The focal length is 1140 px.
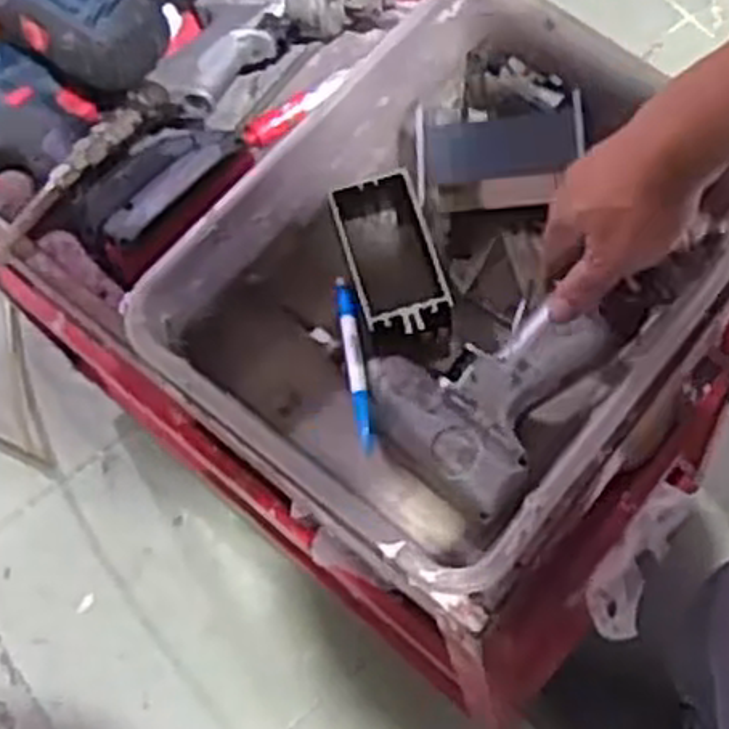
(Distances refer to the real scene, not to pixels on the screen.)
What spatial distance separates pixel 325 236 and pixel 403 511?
0.197 meters

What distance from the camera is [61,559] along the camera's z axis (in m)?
1.411

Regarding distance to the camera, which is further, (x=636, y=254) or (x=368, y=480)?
(x=368, y=480)

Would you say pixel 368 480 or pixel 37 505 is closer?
pixel 368 480

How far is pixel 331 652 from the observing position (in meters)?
1.338

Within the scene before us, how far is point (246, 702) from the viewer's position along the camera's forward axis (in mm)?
1333

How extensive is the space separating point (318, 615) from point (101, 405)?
14.77 inches

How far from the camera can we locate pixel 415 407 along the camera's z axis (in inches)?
26.39

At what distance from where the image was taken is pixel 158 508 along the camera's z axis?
1421 mm

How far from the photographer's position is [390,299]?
767 millimetres

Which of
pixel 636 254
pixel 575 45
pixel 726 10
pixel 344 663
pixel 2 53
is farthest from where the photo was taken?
pixel 726 10

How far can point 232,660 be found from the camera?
134.8 centimetres

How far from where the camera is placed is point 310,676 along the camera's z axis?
4.368 feet

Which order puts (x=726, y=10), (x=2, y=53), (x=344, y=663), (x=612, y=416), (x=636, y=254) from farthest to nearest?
(x=726, y=10), (x=344, y=663), (x=2, y=53), (x=612, y=416), (x=636, y=254)

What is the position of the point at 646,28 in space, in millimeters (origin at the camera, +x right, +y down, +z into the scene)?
(418, -500, 1620)

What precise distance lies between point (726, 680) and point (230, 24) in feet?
1.791

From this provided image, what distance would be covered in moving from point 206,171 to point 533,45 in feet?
0.783

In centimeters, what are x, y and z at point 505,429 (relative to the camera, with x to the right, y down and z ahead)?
(8.1, 3.7, 65.9)

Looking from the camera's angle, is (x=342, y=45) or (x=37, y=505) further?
(x=37, y=505)

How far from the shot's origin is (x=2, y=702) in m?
1.370

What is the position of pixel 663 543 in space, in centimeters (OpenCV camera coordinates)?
(31.1, 18.5, 118.2)

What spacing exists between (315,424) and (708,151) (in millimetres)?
315

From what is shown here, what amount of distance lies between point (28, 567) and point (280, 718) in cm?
34.9
